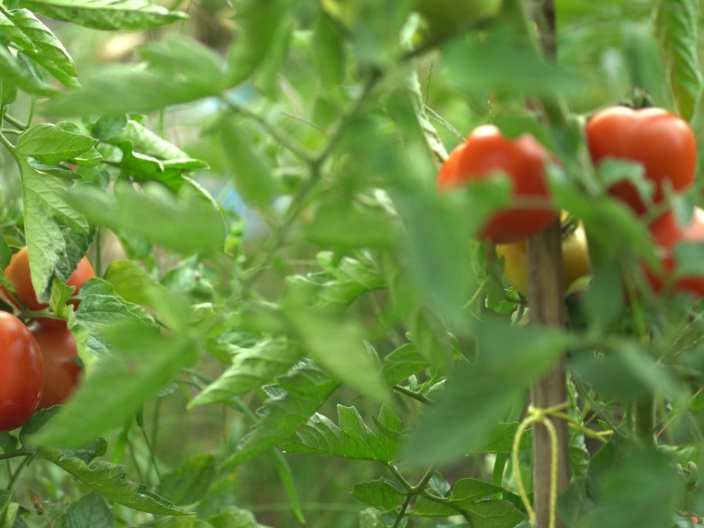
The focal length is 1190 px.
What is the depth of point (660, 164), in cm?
56.4
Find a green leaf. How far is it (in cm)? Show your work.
Location: (148, 84)
Opposite edges: (45, 109), (221, 61)
Size in pixels = √((221 − 45)² + (109 − 61)²) = 182 px
Actual size ≈ 7.8 cm
Distance from the camera = focal length × actual size / size in pixels = 1190 × 7.8 / 182 = 51.0 cm
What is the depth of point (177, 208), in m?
0.518
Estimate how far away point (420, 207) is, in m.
0.491
